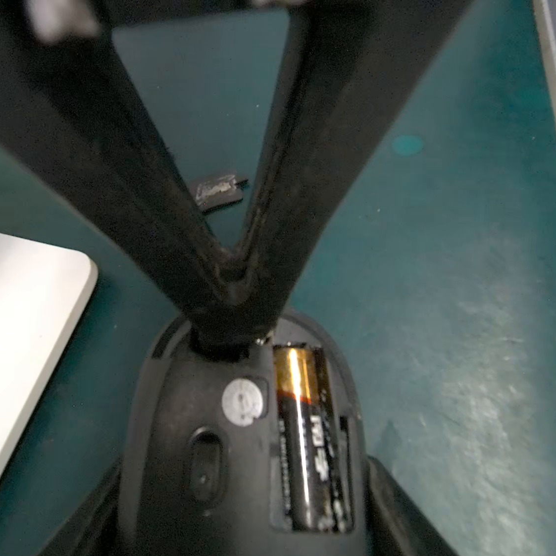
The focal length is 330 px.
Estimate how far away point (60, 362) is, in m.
0.131
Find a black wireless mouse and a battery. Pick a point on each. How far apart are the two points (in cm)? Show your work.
Black wireless mouse: pixel (214, 452), depth ~ 7.1 cm
Battery: pixel (307, 436), depth ~ 7.3 cm
Offset across the image ~ 2.0 cm
Depth offset = 7.3 - 7.1 = 0.2 cm
Straight-line distance = sqrt(offset across the image**2 + depth offset**2) = sqrt(2.0**2 + 0.2**2) = 2.0 cm
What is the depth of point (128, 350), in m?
0.128
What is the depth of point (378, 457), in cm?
9.8
